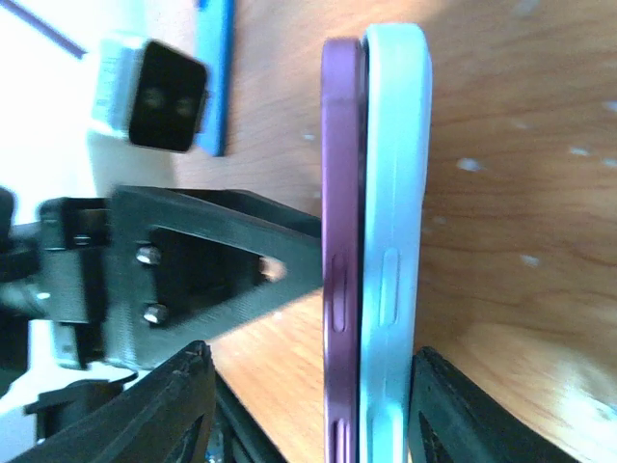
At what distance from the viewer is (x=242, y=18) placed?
0.821 feet

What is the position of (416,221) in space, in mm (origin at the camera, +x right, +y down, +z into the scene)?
(22, -2, 78)

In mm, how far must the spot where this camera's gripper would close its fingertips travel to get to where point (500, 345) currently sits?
58

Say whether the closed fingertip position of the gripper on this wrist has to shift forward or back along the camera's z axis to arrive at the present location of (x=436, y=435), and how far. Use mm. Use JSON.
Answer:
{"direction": "back", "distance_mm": 18}

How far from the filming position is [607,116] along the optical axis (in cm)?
8.4

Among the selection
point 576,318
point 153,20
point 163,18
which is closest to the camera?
point 576,318

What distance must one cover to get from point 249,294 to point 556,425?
3.72 inches

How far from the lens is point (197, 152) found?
0.363 meters

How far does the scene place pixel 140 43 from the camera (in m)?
0.145

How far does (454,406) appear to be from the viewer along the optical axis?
6.8cm

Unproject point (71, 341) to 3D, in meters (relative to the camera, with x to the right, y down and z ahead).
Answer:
(-0.085, 0.040, 0.135)

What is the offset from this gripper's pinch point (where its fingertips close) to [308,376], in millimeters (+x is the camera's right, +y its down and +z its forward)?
(-1, 50, 117)

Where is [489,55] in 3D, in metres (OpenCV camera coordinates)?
(0.052, -0.050, 0.107)

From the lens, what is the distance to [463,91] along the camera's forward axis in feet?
0.377

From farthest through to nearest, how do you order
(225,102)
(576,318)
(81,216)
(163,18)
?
(163,18)
(225,102)
(81,216)
(576,318)

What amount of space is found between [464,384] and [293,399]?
18.0cm

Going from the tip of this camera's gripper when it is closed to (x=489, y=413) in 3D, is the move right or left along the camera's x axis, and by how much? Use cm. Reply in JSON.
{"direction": "right", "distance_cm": 2.8}

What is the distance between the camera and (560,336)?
9.7cm

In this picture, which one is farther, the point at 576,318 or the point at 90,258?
the point at 90,258

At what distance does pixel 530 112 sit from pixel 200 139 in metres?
0.277

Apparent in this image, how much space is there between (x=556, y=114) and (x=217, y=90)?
0.786 ft

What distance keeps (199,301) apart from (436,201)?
9.9 centimetres

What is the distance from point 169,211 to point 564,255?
0.118m

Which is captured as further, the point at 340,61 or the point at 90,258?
the point at 90,258

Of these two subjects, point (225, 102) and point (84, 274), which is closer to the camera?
point (84, 274)

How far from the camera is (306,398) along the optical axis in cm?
21.6

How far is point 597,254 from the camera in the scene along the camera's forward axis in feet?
0.290
